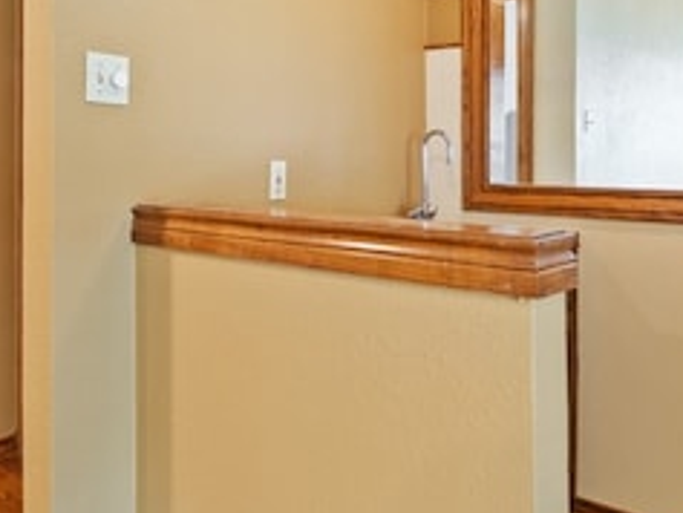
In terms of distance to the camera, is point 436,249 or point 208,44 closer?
point 436,249

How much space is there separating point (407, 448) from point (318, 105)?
126 cm

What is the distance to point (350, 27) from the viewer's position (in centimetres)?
237

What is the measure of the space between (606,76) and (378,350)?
9.94ft

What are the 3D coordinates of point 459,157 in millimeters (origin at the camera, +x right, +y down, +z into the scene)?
(406, -370, 2739)

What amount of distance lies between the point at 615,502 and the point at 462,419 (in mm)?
1572

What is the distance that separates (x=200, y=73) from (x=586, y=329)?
1.51 meters

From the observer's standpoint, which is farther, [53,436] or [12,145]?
[12,145]

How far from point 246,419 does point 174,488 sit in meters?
0.31

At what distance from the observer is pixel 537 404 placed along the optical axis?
1133 millimetres

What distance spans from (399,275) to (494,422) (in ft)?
0.87

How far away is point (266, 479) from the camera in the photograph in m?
1.53

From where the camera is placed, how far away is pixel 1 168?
2687 millimetres

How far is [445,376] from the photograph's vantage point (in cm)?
123

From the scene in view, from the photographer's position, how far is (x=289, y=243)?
1.42m

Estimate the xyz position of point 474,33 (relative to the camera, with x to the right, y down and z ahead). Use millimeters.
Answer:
(447, -792, 2629)

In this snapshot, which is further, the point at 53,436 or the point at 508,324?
the point at 53,436

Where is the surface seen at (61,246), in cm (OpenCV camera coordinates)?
(-61, -3, 156)

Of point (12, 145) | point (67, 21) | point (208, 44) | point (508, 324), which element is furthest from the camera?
point (12, 145)

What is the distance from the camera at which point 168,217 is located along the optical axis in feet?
5.34

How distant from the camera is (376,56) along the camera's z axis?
8.25 feet

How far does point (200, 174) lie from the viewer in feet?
6.10

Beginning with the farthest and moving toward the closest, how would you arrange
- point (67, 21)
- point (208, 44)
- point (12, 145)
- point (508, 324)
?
point (12, 145) → point (208, 44) → point (67, 21) → point (508, 324)
